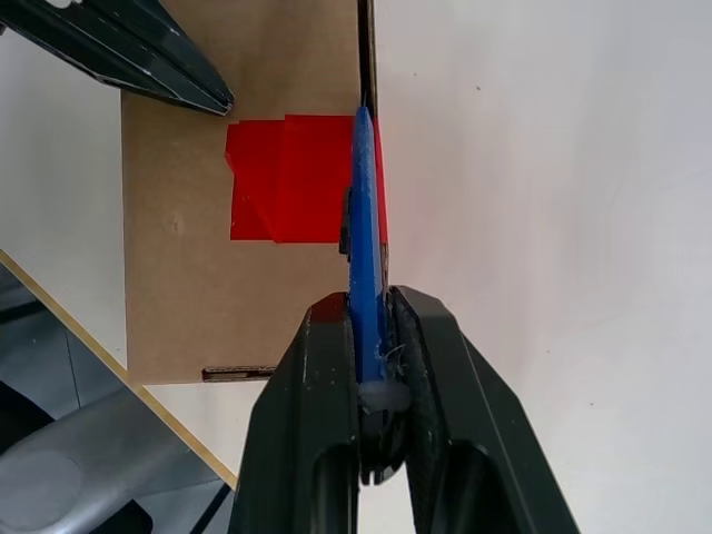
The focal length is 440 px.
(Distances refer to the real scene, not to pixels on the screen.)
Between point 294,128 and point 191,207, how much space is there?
0.143 feet

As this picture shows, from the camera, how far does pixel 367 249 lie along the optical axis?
9.4 cm

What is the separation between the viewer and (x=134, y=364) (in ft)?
0.47

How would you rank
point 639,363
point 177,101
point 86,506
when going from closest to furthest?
point 177,101, point 639,363, point 86,506

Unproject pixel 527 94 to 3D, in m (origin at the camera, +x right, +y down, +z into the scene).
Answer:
(0.089, -0.086, 0.218)

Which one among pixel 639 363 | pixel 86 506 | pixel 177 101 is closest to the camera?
pixel 177 101

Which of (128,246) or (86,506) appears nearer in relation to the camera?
(128,246)

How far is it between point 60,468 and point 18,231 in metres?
0.22

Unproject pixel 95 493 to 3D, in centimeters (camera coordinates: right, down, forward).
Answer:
(-20.4, 18.4, 34.7)

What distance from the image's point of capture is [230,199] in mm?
147

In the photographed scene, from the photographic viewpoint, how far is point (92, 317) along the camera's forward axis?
223 mm

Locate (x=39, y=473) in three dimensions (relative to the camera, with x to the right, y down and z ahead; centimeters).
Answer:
(-23.9, 16.1, 33.3)

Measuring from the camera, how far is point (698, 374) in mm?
214

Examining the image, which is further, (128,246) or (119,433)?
(119,433)

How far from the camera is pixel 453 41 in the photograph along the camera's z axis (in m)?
0.22

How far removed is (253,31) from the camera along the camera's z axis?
0.15m

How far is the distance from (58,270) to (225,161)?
13.7 centimetres

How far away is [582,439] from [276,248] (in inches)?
7.10

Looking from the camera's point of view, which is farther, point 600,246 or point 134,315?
point 600,246

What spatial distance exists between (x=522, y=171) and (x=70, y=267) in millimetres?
234

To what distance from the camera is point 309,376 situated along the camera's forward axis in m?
0.07

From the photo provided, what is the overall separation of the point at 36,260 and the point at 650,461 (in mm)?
326

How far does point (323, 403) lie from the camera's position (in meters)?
0.06
